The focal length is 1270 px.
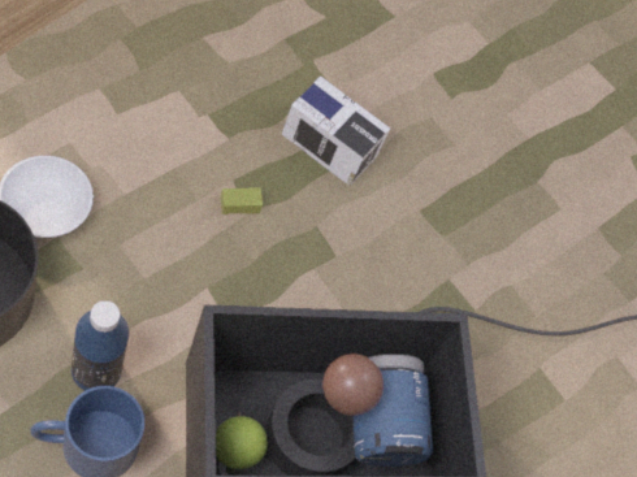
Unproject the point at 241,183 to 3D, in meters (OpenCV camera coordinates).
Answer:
(-0.101, -0.071, 1.662)

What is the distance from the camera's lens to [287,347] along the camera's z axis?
4.861 ft

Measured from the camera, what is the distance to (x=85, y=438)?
1.461 metres

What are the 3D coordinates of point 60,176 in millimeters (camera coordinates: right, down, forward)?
(-323, -78, 1597)

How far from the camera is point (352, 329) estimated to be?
144.4cm

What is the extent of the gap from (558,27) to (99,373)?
0.894 meters

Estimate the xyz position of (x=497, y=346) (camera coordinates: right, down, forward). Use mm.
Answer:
(229, 138, 1631)

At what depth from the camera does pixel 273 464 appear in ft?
4.901

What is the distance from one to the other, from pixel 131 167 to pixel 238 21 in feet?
0.937

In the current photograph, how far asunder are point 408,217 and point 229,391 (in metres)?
0.352

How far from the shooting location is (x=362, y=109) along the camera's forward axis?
65.57 inches

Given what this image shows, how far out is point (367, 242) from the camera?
1.661 m

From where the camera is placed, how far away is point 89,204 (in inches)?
61.63

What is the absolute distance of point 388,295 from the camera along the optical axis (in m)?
1.631

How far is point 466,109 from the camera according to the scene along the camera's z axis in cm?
179.4
